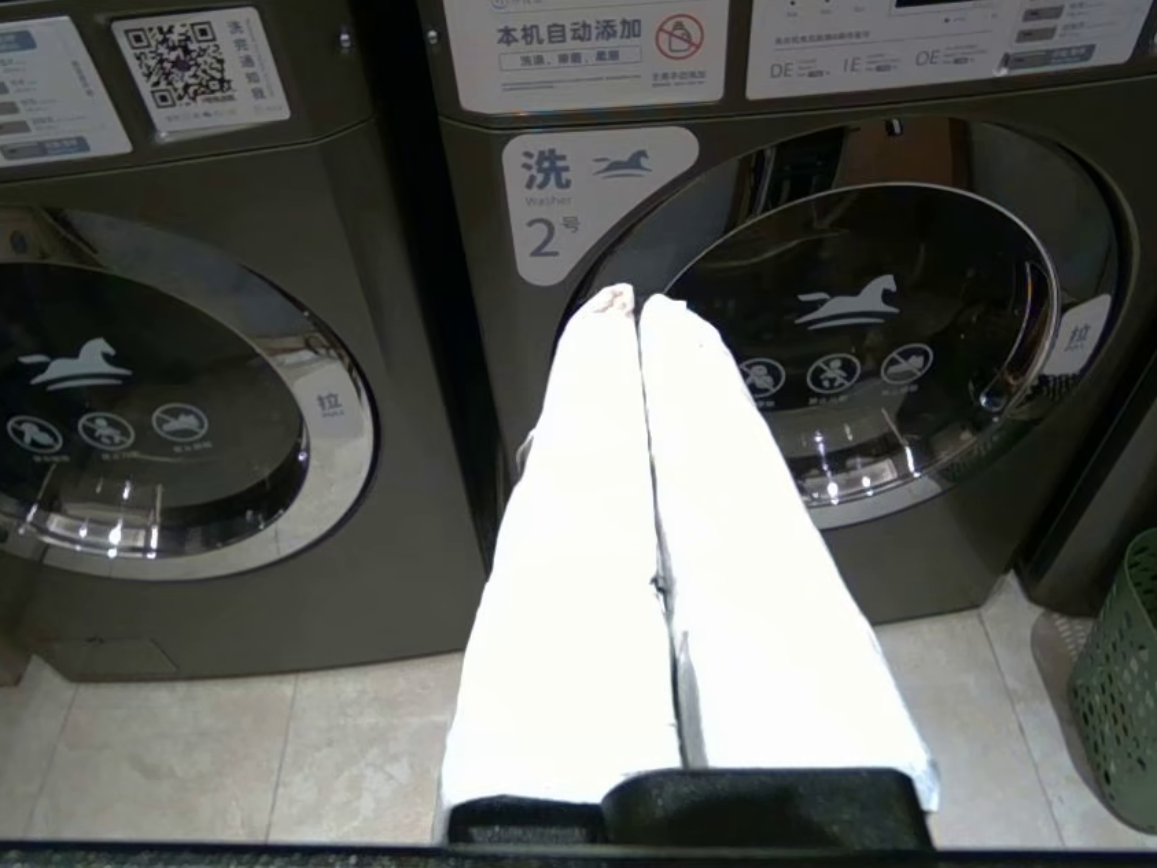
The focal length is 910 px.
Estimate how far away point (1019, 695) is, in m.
1.245
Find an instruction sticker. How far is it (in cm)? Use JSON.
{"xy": [574, 35], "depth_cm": 63.1}
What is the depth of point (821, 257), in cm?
80.8
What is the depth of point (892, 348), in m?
0.897
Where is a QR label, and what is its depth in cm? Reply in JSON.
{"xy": [202, 66], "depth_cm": 64.0}
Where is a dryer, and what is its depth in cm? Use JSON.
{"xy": [873, 121], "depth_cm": 68.9}
